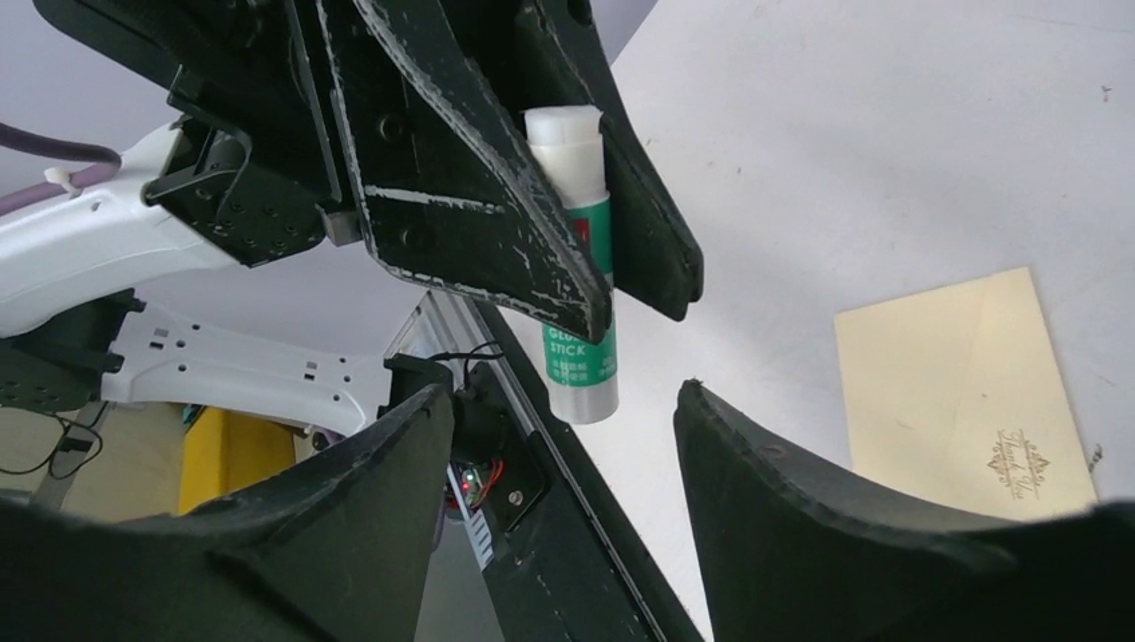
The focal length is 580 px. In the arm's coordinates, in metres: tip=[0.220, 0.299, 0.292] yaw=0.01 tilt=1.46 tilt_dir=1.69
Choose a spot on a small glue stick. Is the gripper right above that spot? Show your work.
Small glue stick: at (565, 141)
Spot straight below the gripper: (574, 399)
Gap right in the picture ~ 0.034 m
Gap up in the picture ~ 0.038 m
Picture right, in the arm's axes = (cos(yaw), sin(yaw)) = (cos(0.01), sin(0.01)) = (1.000, 0.010)
Picture up, in the arm's axes = (-sin(yaw), cos(yaw)) = (-0.010, 1.000)
Move = gap right * picture right + gap up * picture up = 0.034 * (1.000, 0.010) + 0.038 * (-0.010, 1.000) = (0.034, 0.038) m
New position = tip + move = (0.220, 0.299) + (0.034, 0.038) = (0.254, 0.337) m
Distance to move = sqrt(0.034**2 + 0.038**2) = 0.051 m
Lined up (within 0.02 m)? 0.051 >= 0.02, so no
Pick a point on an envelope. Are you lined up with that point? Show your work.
Envelope: at (963, 435)
Spot straight below the gripper: (574, 399)
Gap right in the picture ~ 0.044 m
Gap up in the picture ~ 0.050 m, after correcting for the viewing angle (in raw pixels, the point is below the landing spot)
Picture right, in the arm's axes = (cos(yaw), sin(yaw)) = (cos(0.01), sin(0.01)) = (1.000, 0.010)
Picture up, in the arm's axes = (-sin(yaw), cos(yaw)) = (-0.010, 1.000)
Move = gap right * picture right + gap up * picture up = 0.044 * (1.000, 0.010) + 0.050 * (-0.010, 1.000) = (0.043, 0.050) m
New position = tip + move = (0.220, 0.299) + (0.043, 0.050) = (0.263, 0.349) m
Distance to move = sqrt(0.043**2 + 0.050**2) = 0.066 m
Lined up (within 0.02 m)? 0.066 >= 0.02, so no
